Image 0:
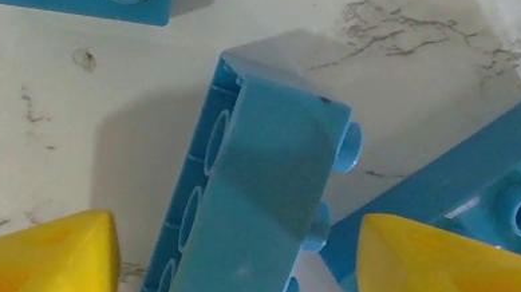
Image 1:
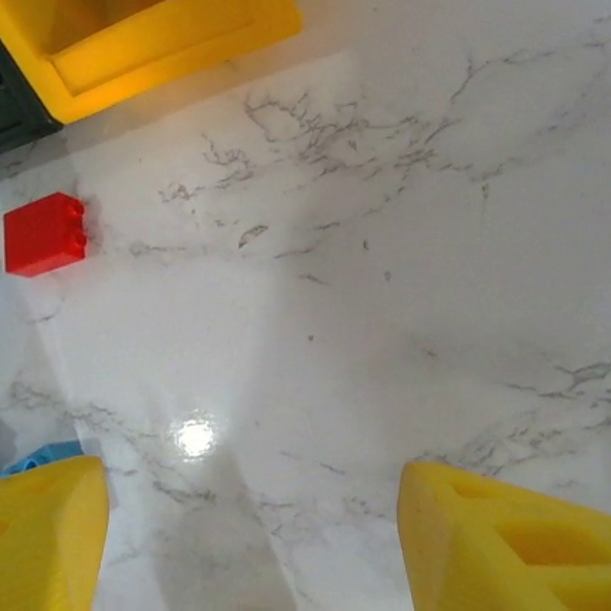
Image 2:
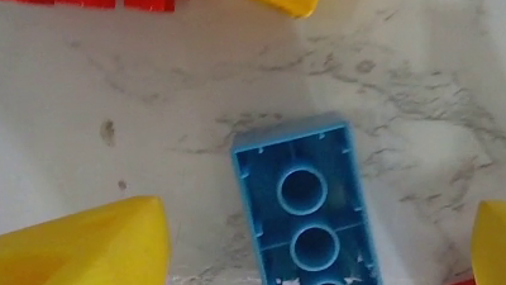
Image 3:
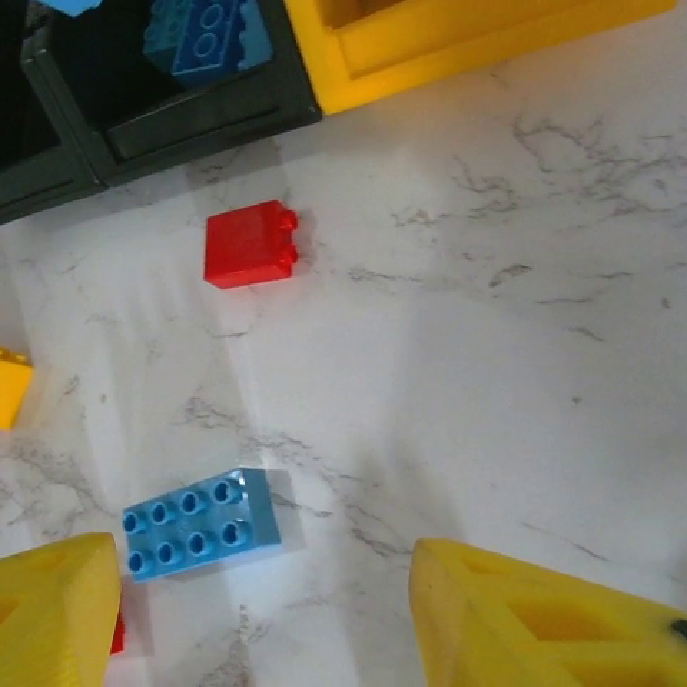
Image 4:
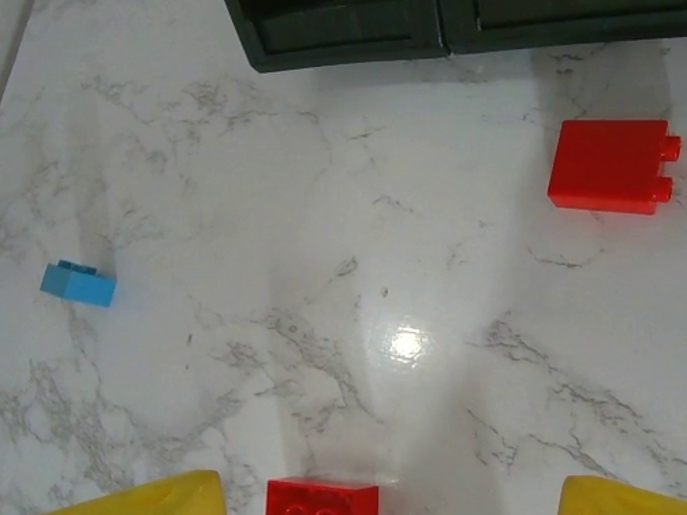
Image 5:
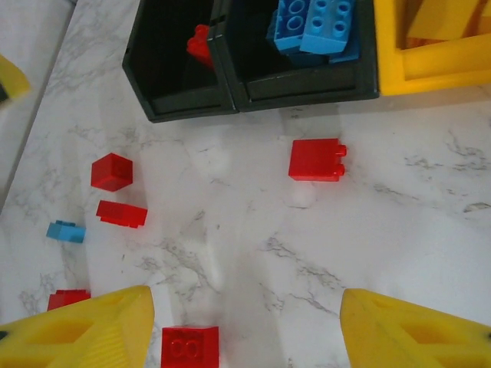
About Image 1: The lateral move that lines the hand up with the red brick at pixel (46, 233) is 99mm left.
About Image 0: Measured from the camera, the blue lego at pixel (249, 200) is 86mm away.
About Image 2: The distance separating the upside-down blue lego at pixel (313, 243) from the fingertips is 45mm.
